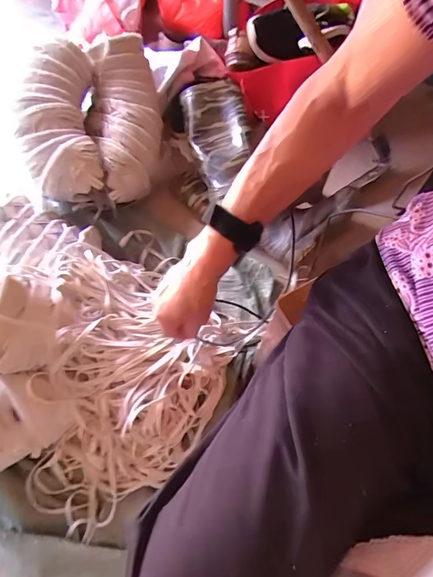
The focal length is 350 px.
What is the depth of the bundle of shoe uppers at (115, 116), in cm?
75.0
